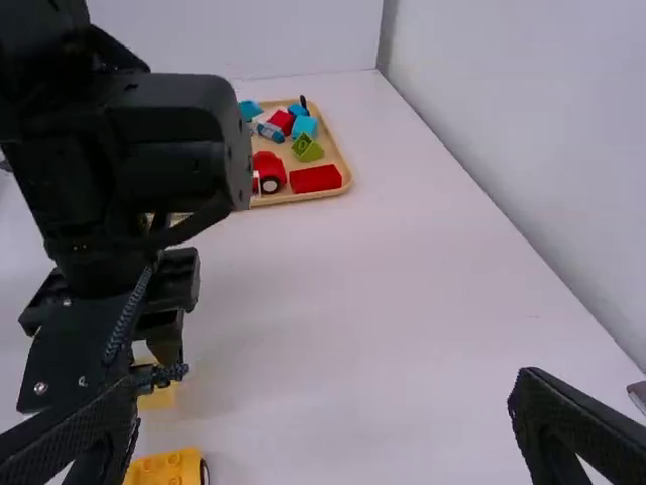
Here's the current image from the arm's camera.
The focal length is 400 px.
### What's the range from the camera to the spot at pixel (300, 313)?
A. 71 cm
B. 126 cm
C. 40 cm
C.

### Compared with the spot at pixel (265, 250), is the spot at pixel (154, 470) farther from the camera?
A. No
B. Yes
A.

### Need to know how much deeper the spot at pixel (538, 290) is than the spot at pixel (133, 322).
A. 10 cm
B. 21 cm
B.

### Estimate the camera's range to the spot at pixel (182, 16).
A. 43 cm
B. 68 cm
B.

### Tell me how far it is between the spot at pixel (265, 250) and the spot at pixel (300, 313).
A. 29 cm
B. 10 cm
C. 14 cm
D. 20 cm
B.

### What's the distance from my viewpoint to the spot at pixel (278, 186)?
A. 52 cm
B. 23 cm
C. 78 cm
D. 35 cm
A.

